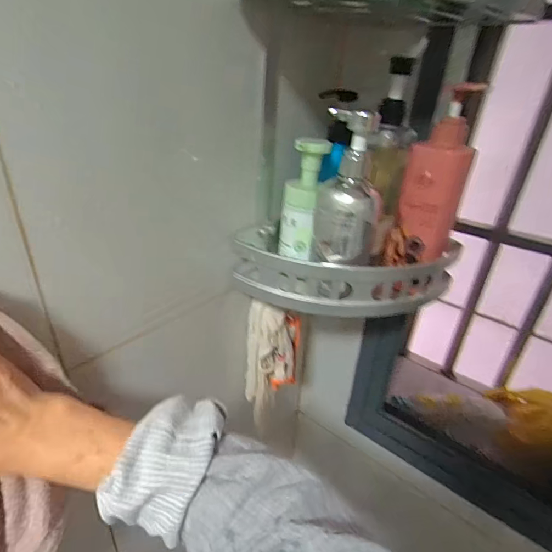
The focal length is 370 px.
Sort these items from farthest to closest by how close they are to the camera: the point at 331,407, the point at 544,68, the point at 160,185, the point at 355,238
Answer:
the point at 331,407
the point at 544,68
the point at 160,185
the point at 355,238

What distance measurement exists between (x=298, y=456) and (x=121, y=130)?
839 millimetres

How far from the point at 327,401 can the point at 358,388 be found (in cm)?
9.7

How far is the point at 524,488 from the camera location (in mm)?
553

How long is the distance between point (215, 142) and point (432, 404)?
0.62 metres

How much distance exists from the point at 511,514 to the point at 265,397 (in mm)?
432

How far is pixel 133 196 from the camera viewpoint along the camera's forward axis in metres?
0.50

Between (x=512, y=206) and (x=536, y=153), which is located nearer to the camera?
(x=536, y=153)

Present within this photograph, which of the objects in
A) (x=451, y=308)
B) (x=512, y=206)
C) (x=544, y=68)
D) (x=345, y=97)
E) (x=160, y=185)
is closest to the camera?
(x=345, y=97)

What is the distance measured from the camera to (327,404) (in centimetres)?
75.8

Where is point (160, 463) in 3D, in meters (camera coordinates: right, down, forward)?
(-0.080, 0.130, 0.252)

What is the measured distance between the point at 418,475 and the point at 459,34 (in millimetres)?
701

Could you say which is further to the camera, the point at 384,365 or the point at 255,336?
the point at 384,365

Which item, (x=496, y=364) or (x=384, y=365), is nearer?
(x=384, y=365)

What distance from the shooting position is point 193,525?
248mm

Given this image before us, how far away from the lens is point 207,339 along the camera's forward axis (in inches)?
19.77

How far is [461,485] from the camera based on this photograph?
2.035 ft

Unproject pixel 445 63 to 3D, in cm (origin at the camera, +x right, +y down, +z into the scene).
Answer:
(19.0, -23.8, 41.3)

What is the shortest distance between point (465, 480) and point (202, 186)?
2.099ft

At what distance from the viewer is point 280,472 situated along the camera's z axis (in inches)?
10.43

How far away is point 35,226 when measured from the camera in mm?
455

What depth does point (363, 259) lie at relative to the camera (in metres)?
0.42

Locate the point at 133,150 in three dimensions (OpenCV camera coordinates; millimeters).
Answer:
(-191, -168, 492)
